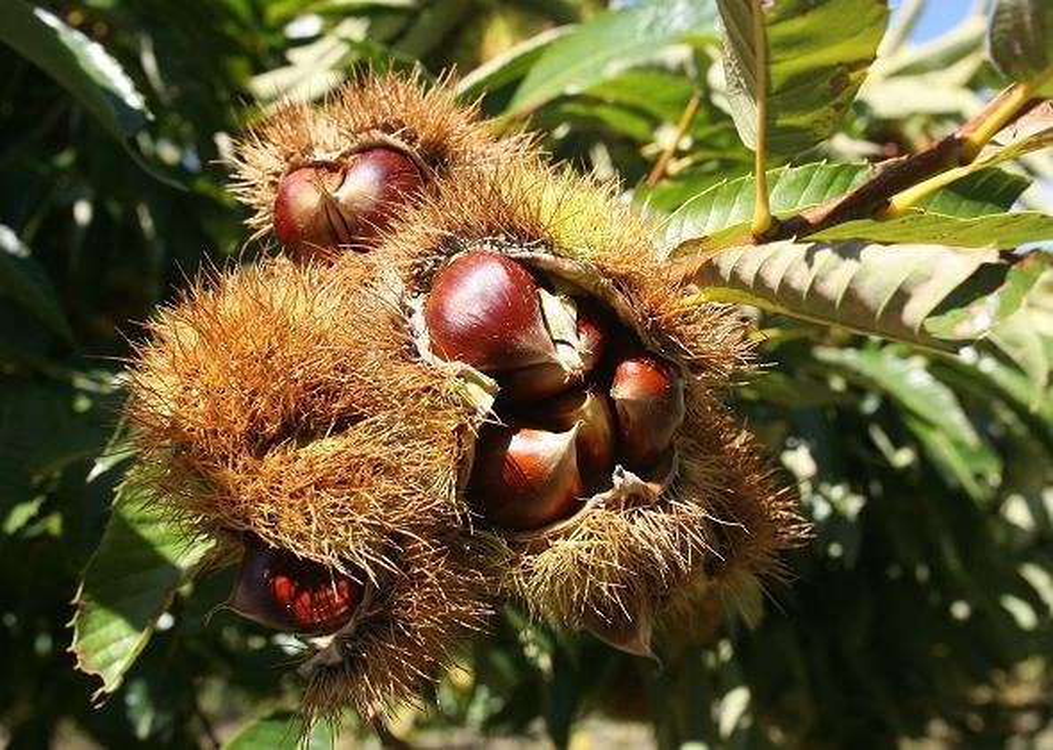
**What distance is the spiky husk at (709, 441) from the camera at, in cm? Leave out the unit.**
36.2

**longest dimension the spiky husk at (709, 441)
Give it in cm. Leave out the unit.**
9.0

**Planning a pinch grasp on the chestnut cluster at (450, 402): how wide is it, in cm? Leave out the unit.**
11.6

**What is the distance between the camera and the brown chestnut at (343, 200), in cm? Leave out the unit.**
39.0

